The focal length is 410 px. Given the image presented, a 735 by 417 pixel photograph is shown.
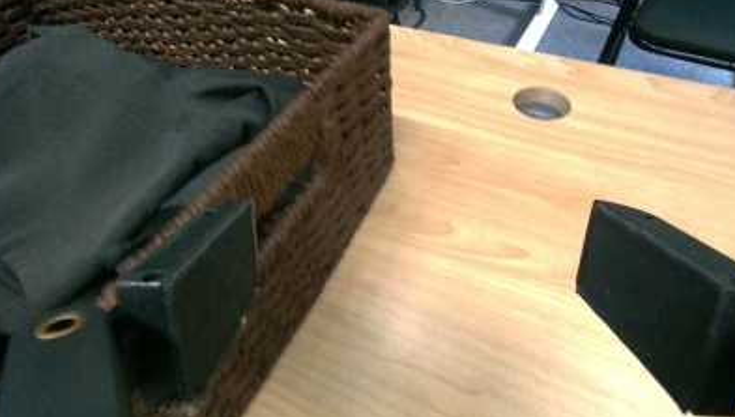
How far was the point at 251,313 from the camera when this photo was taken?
187 millimetres

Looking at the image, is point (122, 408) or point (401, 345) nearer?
point (122, 408)

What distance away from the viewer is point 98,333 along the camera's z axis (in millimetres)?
57

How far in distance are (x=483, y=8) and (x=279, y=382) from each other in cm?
193.2

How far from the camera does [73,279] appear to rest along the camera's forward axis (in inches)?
7.95

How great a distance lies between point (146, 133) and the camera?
285mm

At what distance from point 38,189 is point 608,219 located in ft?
1.047

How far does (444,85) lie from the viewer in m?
0.384

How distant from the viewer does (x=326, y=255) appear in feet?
0.797

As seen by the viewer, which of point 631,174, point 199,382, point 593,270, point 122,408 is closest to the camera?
point 122,408

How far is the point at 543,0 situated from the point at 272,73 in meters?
1.710

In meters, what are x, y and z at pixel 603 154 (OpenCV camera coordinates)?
(0.183, -0.042, 0.309)

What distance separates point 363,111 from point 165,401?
0.187 meters

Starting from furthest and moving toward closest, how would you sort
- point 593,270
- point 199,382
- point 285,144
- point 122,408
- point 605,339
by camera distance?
point 605,339
point 285,144
point 593,270
point 199,382
point 122,408

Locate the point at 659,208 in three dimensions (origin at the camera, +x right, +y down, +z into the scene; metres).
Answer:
(0.200, 0.000, 0.272)

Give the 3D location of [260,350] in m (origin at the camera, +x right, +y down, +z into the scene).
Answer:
(-0.054, 0.071, 0.206)

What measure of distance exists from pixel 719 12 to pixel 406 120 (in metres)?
0.827

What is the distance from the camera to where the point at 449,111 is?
356 mm

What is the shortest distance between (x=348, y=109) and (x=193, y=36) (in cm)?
18.5

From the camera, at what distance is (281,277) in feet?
0.663

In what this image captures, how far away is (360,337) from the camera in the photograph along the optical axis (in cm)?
23.1

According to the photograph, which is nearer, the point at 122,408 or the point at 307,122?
the point at 122,408

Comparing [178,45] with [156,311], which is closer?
[156,311]
